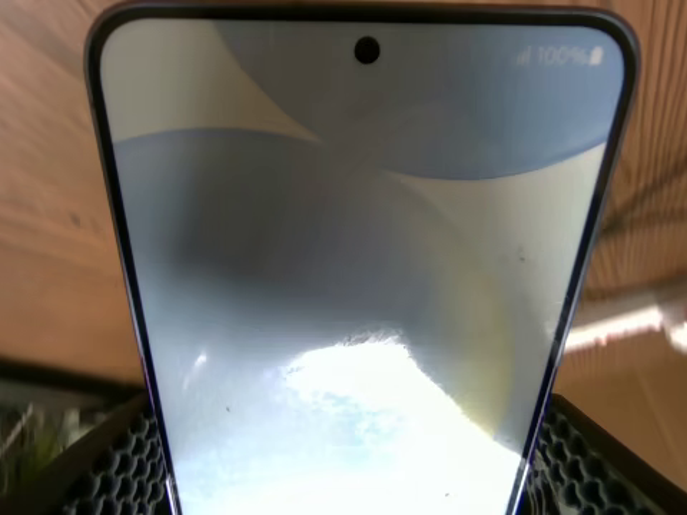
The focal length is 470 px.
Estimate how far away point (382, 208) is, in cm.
7.1
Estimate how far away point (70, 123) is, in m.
0.193
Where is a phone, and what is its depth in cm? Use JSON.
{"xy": [358, 152], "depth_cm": 6.7}
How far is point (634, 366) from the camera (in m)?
0.806
